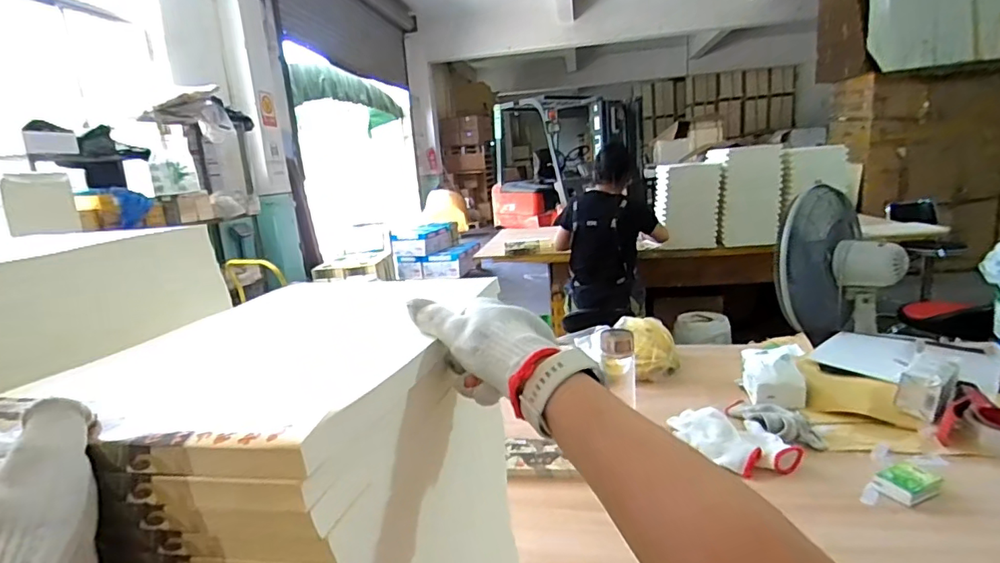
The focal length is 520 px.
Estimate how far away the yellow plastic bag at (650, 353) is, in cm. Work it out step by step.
Endpoints: (631, 316), (658, 379)
Physical size: about 16.9 cm
Apparent size = sqrt((658 - 631)^2 + (379 - 316)^2) = 69 px
Depth = focal length * physical size / apparent size = 520 * 16.9 / 69 = 127.4 cm
